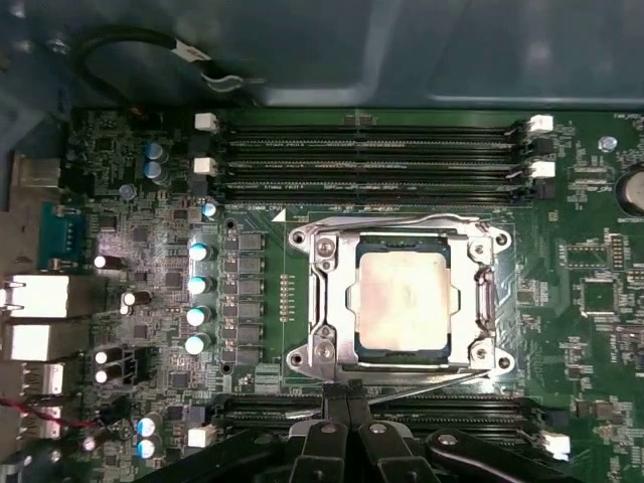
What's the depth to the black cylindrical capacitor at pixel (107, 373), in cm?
17.1 cm
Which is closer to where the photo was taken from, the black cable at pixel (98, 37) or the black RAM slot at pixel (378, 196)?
The black cable
